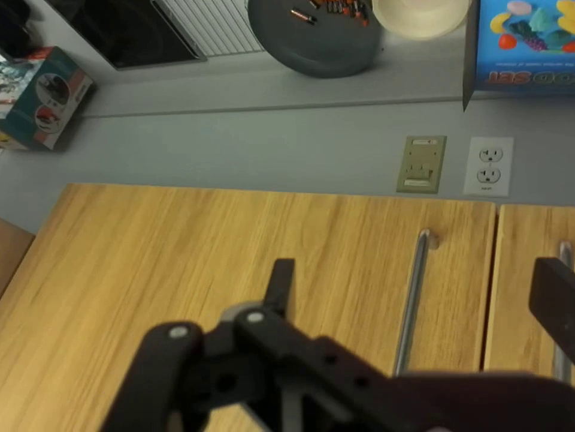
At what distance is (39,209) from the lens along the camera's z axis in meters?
1.20

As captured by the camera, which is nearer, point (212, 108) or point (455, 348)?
point (455, 348)

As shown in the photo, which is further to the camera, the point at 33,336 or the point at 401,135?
the point at 401,135

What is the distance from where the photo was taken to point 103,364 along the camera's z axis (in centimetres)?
36.8

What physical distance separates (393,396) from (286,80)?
980mm

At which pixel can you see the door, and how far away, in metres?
[181, 258], 0.386 metres

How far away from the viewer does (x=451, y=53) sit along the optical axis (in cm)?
81.6

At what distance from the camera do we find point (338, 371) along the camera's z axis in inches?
3.44

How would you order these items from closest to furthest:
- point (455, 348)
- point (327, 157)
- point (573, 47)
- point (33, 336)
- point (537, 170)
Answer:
1. point (455, 348)
2. point (33, 336)
3. point (573, 47)
4. point (537, 170)
5. point (327, 157)

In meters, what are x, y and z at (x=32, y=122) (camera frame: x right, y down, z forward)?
(-0.653, -0.241, 1.199)

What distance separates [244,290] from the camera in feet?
1.12

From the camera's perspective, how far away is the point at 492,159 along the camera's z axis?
0.69 m

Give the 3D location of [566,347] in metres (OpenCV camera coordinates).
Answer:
(0.086, 0.041, 0.129)

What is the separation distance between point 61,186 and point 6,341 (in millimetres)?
863

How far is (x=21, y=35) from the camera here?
4.047 feet

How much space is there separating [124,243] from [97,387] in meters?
0.13

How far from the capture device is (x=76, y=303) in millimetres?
415

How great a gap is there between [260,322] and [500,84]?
63.5 centimetres
